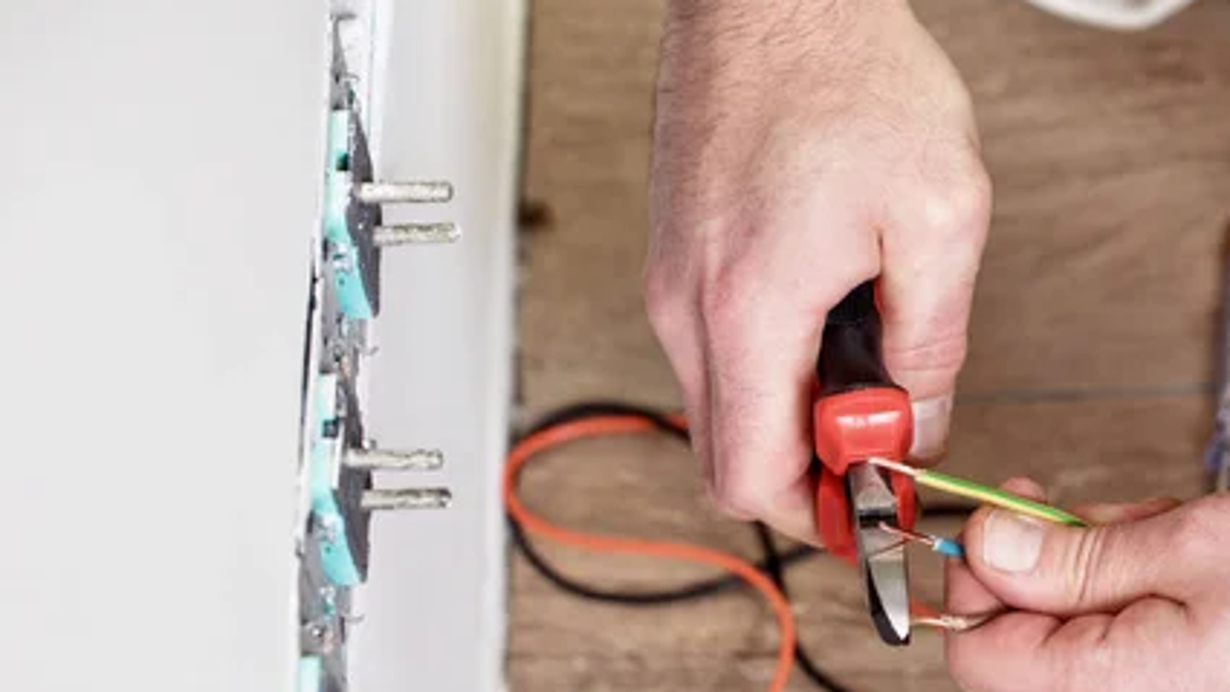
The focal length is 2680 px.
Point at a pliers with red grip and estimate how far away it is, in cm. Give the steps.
Location: (849, 458)
Opposite edges: (846, 296), (889, 644)
Size in pixels = √((889 − 846)² + (644 − 296)²) = 351 px
Physical size ≈ 7.6 cm
Distance = focal length × physical size ÷ size in pixels = 2680 × 7.6 ÷ 351 = 58.0 cm
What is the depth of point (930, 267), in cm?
61.0
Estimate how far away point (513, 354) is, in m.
0.801
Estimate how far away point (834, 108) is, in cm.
60.9
